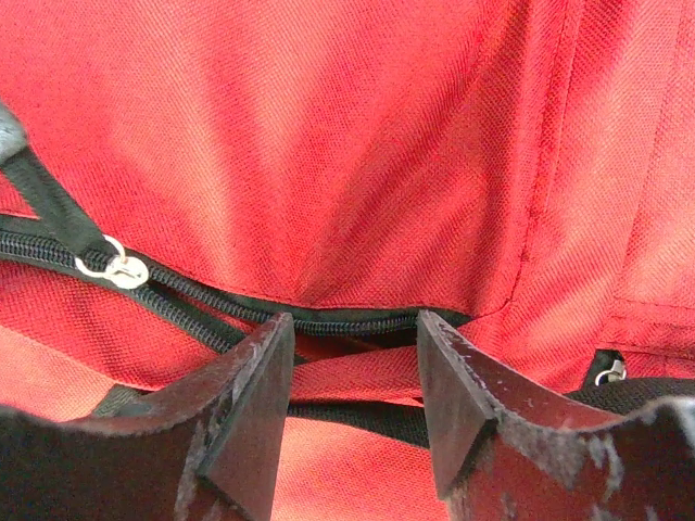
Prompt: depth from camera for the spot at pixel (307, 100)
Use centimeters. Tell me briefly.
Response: Around 13.9 centimeters.

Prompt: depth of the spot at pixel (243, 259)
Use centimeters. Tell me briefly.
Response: Maybe 14.7 centimeters.

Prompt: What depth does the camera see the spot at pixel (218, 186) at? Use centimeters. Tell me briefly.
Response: About 14.4 centimeters.

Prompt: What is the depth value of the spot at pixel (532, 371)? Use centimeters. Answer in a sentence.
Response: It's 14.9 centimeters away.

